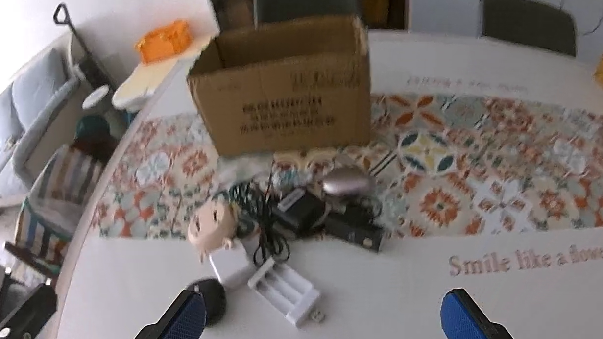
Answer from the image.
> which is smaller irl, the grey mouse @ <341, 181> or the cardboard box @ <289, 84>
The grey mouse
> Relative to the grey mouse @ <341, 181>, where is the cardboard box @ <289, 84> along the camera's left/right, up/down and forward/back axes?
Left 6.3 cm, then up 11.6 cm, then back 2.9 cm
